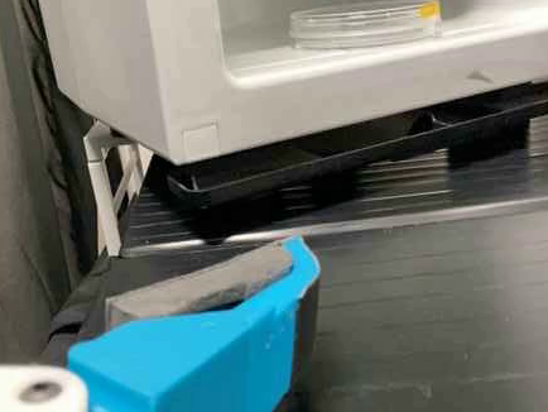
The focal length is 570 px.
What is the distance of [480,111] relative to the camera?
362 millimetres

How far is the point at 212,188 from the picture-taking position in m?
0.279

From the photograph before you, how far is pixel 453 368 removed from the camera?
0.184 metres

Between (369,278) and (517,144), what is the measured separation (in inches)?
7.65

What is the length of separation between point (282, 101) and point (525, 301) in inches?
5.64

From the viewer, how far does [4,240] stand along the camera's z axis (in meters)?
0.731

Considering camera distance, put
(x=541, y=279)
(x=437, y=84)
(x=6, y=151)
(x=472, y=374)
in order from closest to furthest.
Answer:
(x=472, y=374)
(x=541, y=279)
(x=437, y=84)
(x=6, y=151)

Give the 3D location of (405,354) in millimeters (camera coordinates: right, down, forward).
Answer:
(43, 48, 192)

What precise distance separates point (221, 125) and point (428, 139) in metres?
0.126

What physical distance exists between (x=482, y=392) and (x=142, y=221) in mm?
193

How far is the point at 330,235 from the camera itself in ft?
0.912

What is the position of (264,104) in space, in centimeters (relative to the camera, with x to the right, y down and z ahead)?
(-0.5, -5.1, 28.5)

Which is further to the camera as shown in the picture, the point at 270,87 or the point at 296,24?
the point at 296,24

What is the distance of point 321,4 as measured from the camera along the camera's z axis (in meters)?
0.590

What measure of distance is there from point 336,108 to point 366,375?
0.165 m

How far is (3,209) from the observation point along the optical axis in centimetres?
72.0

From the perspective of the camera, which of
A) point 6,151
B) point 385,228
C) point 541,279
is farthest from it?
point 6,151

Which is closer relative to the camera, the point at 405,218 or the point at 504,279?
the point at 504,279

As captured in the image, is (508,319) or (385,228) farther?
(385,228)

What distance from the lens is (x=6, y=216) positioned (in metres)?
0.724

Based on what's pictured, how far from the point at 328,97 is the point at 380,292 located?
4.72 inches

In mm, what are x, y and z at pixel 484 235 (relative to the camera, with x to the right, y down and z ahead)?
(94, 13, 266)

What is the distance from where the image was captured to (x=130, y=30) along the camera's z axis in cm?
26.6
